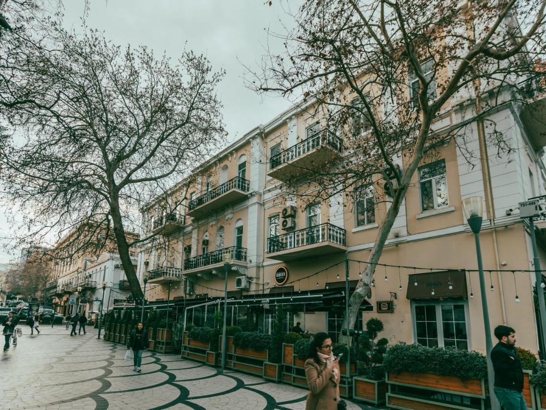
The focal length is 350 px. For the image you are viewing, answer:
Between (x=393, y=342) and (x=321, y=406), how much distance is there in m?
9.74

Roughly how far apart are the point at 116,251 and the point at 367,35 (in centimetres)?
4123

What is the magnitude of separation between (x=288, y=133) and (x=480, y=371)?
49.5 ft

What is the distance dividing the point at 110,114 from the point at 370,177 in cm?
1318

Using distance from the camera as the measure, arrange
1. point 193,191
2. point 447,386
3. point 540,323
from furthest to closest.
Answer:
point 193,191
point 540,323
point 447,386

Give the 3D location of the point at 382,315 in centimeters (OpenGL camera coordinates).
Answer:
(409, -412, -1308)

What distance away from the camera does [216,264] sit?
21.0 m

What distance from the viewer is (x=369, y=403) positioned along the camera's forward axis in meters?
8.30

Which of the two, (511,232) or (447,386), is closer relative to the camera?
(447,386)

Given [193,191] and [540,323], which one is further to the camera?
[193,191]

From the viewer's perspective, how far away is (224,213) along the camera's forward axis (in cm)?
2338

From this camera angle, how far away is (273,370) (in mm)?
10720

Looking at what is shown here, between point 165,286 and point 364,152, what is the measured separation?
68.6 ft

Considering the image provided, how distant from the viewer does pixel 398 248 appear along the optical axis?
1326 cm

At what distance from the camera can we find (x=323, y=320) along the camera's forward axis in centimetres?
1513

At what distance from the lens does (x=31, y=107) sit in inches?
428

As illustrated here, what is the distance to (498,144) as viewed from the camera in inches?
419

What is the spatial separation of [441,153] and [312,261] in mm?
7247

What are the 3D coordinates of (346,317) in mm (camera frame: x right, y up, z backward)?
(2008, -3070, -9535)

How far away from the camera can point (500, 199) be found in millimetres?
11026

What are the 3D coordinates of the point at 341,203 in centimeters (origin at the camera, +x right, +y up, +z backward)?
(303, 6, -1558)

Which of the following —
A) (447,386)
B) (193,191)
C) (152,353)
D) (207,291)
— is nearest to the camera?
(447,386)
